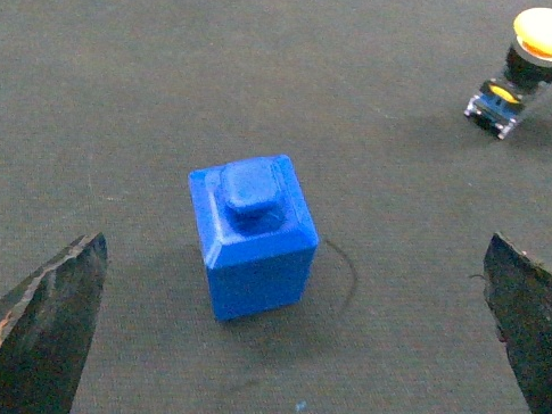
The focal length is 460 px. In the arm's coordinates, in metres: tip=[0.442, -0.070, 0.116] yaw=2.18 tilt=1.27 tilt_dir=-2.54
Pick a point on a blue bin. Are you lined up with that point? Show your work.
Blue bin: at (258, 237)
Going straight down, the gripper lands at: (268, 412)
Gap right in the picture: about -0.005 m
Gap up in the picture: about 0.044 m
Picture right, in the arm's axes = (cos(yaw), sin(yaw)) = (cos(2.18), sin(2.18)) = (-0.572, 0.820)
Picture up, in the arm's axes = (-sin(yaw), cos(yaw)) = (-0.820, -0.572)
Move = gap right * picture right + gap up * picture up = -0.005 * (-0.572, 0.820) + 0.044 * (-0.820, -0.572) = (-0.033, -0.029) m
Target = tip + move = (0.442, -0.070) + (-0.033, -0.029) = (0.409, -0.099) m
Length of the move = sqrt((-0.033)^2 + (-0.029)^2) = 0.044 m
Lined up (within 0.02 m)? 0.044 >= 0.02, so no
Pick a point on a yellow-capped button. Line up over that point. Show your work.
Yellow-capped button: at (549, 33)
Going straight down, the gripper lands at: (268, 412)
Gap right in the picture: about 0.160 m
Gap up in the picture: about 0.169 m
Picture right, in the arm's axes = (cos(yaw), sin(yaw)) = (cos(2.18), sin(2.18)) = (-0.572, 0.820)
Picture up, in the arm's axes = (-sin(yaw), cos(yaw)) = (-0.820, -0.572)
Move = gap right * picture right + gap up * picture up = 0.160 * (-0.572, 0.820) + 0.169 * (-0.820, -0.572) = (-0.230, 0.035) m
Target = tip + move = (0.442, -0.070) + (-0.230, 0.035) = (0.212, -0.035) m
Length of the move = sqrt((-0.230)^2 + 0.035^2) = 0.233 m
Lined up before moving (within 0.02 m)? 0.233 >= 0.02, so no
